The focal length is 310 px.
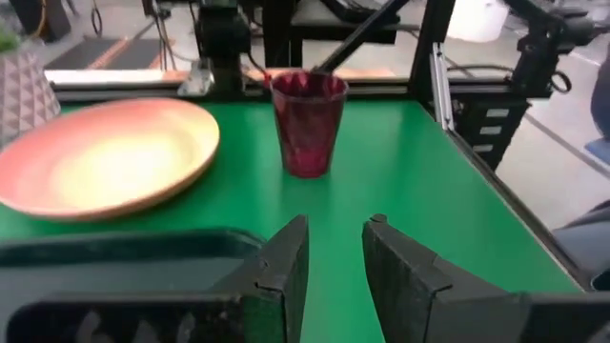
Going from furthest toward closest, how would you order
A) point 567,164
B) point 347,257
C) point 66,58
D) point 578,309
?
point 66,58
point 567,164
point 347,257
point 578,309

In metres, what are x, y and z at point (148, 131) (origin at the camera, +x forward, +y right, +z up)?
(0.461, -0.240, 0.066)

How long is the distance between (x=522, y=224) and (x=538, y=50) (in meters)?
0.430

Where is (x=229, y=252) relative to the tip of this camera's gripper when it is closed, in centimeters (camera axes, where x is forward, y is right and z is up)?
(18.6, -8.6, -5.6)

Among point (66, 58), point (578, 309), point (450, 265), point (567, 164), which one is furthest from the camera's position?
point (66, 58)

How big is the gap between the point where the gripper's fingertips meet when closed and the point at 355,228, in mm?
234

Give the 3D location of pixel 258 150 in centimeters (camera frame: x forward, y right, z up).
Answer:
(44.7, -7.1, 3.6)

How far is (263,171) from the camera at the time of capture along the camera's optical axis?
1.334 feet

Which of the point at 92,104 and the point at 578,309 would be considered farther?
the point at 92,104

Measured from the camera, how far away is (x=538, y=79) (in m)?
0.624

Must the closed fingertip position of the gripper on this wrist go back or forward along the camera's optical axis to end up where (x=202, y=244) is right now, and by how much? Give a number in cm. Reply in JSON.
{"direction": "forward", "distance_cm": 18.4}

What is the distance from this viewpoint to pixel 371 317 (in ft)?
0.853

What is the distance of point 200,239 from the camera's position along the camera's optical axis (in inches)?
11.50

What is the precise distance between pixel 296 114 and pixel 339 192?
0.111m

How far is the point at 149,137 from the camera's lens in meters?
0.450

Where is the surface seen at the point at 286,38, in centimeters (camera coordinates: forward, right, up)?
(90.5, -6.3, 40.1)

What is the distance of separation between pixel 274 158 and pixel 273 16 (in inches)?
23.88

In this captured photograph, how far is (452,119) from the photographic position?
540 millimetres

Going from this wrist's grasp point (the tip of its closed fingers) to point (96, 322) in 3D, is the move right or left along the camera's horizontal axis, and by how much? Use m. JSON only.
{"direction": "left", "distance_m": 0.035}

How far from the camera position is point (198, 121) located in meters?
0.448

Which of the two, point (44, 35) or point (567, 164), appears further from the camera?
point (44, 35)

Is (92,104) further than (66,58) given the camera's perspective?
No

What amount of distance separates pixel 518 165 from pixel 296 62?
1840 mm

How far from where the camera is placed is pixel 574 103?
9.443 feet

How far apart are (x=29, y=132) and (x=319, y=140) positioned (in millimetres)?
372

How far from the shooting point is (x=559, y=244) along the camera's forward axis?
0.326 metres

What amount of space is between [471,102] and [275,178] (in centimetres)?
47.4
